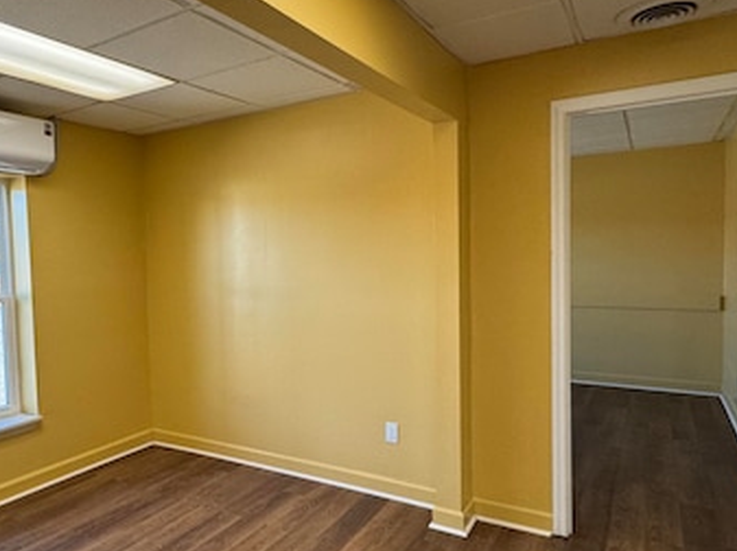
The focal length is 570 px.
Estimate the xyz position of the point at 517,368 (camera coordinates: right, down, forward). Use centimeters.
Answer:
(71, 47, 308)

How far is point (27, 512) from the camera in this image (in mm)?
2930

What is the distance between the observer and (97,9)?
1925 mm

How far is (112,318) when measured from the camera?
3819mm

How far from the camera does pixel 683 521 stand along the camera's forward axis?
327 centimetres

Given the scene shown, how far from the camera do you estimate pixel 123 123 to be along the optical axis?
11.8ft

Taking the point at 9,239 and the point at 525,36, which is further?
the point at 9,239

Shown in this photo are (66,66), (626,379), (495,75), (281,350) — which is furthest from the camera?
(626,379)

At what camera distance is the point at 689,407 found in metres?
5.57

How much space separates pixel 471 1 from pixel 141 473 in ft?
10.8

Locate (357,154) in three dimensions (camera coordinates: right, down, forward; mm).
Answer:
(-102, -719, 3422)

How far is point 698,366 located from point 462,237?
13.7 feet

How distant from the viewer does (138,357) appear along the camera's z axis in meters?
4.04

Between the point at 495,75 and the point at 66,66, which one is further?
the point at 495,75

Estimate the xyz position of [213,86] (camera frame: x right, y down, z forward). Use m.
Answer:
(-0.86, -1.02, 2.97)

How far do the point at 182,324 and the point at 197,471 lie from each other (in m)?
1.05

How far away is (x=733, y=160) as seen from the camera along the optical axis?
5.45 metres

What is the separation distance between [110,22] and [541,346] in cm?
244

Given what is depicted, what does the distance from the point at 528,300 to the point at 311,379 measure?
4.59 feet

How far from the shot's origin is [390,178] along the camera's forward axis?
11.0ft

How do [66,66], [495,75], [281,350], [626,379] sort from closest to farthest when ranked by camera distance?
[66,66] → [495,75] → [281,350] → [626,379]

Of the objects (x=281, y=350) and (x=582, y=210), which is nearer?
(x=281, y=350)

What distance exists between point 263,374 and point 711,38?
9.52 feet
